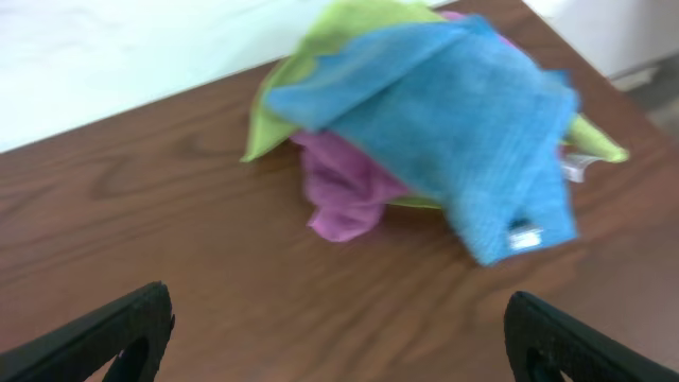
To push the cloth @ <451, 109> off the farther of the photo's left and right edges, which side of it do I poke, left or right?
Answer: Right
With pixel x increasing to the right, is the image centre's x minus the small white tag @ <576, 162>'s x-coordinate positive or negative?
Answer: Negative
